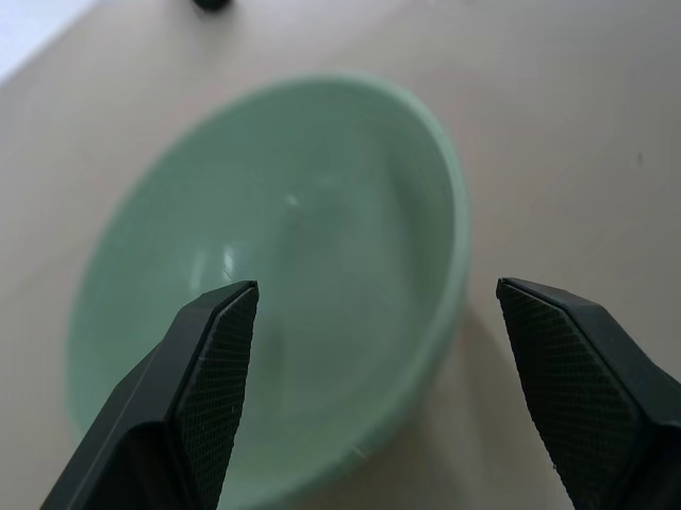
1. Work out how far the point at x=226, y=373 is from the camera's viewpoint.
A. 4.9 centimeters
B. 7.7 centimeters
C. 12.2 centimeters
B
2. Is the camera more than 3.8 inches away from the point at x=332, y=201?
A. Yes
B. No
A
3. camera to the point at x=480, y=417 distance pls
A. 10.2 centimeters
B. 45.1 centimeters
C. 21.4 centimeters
A
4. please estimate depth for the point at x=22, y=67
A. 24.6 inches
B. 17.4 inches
B
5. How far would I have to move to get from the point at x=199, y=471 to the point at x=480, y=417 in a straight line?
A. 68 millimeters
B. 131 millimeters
A
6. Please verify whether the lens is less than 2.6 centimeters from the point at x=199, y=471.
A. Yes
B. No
B
